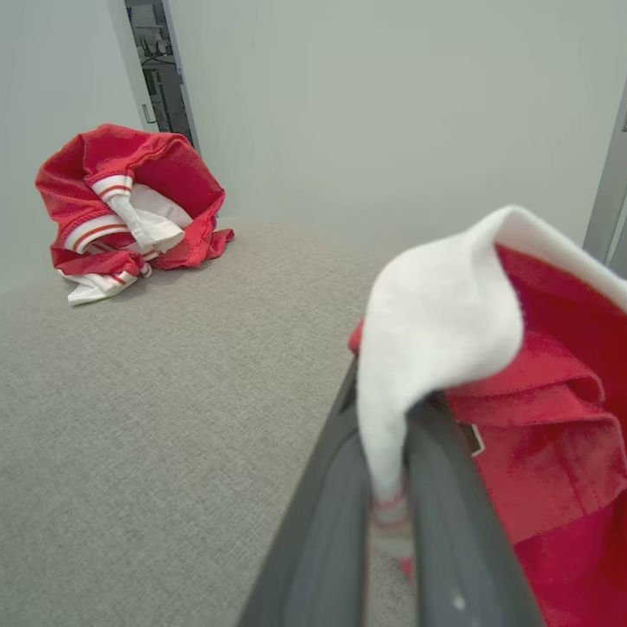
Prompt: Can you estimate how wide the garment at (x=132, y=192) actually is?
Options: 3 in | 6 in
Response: 6 in

